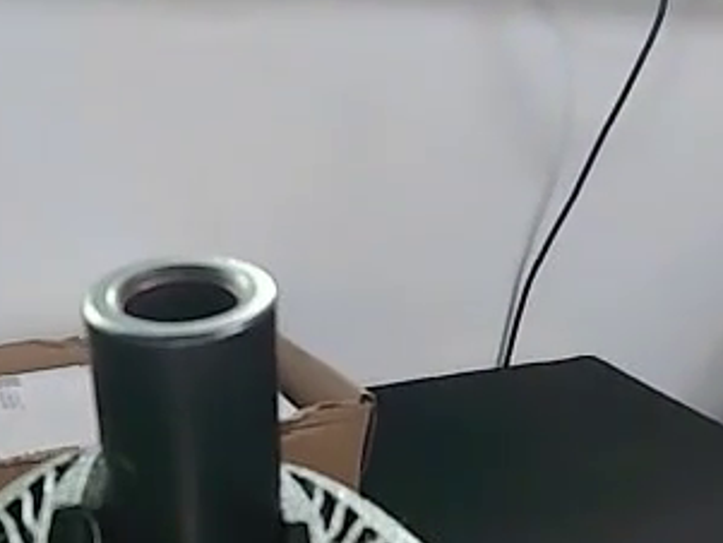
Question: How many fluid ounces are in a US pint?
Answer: 16 fluid ounces

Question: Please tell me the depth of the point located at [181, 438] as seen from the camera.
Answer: 110 mm

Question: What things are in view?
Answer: There is a black cylinder with a silver rim, a cardboard box, a black cable, a black surface, and part of a pale round piece with a branching pattern.

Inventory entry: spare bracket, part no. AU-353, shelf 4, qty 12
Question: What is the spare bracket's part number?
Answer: The spare bracket's part number is AU-353.

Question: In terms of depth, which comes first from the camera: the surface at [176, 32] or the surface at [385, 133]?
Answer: The surface at [176, 32]

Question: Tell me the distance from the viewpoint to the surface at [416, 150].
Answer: 572 mm

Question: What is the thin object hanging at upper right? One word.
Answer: Cable

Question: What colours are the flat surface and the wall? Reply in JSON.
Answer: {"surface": "black", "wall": "white"}

